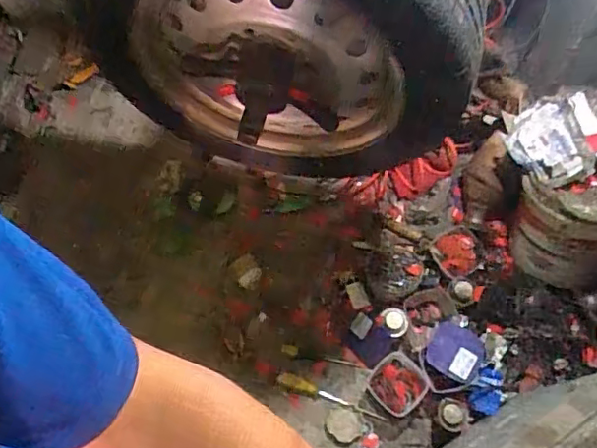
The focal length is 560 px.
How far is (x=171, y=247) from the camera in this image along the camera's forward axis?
1.481m

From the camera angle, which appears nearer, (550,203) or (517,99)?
(550,203)

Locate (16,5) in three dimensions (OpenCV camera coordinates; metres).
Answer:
(-0.795, -0.617, 1.562)

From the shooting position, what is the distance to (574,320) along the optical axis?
4.487 ft

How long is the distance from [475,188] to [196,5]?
35.33 inches

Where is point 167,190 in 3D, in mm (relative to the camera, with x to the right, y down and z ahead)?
(-355, -92, 1510)

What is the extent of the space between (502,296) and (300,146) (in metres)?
0.612

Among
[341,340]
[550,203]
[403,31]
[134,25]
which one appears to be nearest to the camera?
[403,31]

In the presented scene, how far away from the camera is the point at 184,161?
1.503 metres

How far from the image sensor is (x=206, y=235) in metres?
1.487

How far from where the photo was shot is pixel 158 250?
58.29 inches

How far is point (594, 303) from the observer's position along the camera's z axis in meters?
1.341

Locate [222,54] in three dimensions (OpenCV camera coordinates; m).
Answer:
(-0.117, -0.262, 0.858)

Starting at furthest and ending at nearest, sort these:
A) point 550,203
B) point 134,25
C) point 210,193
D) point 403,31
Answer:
1. point 210,193
2. point 550,203
3. point 134,25
4. point 403,31

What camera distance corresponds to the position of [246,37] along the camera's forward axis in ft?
2.655

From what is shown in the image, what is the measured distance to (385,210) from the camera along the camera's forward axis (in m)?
1.478

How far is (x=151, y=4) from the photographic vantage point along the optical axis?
2.678ft

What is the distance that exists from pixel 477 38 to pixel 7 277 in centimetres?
71.0

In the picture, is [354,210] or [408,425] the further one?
[354,210]

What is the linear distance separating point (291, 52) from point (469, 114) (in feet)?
3.103

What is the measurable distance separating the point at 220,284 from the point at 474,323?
63.3cm

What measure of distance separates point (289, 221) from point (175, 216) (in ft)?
1.017

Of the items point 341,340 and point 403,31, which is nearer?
point 403,31
